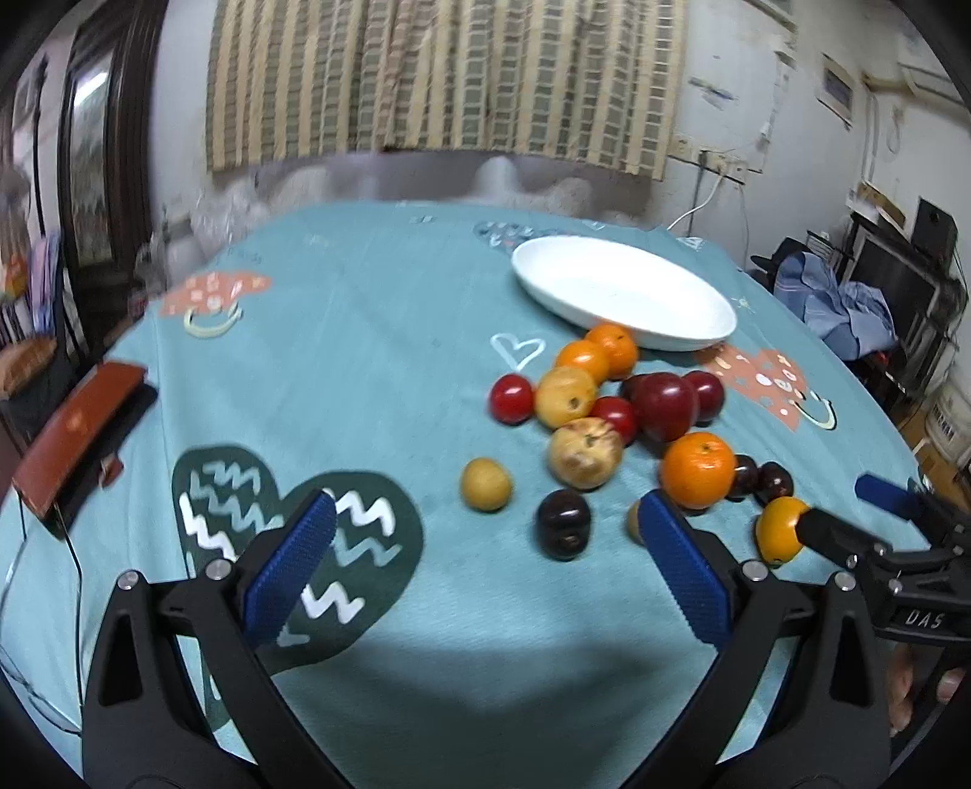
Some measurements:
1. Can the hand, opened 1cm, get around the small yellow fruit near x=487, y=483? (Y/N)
N
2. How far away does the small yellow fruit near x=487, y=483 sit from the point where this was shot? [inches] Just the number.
6.9
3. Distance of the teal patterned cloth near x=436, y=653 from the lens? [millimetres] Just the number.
122
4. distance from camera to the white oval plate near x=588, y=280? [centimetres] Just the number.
42.5
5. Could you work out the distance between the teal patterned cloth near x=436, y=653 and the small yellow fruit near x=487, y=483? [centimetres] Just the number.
8.4
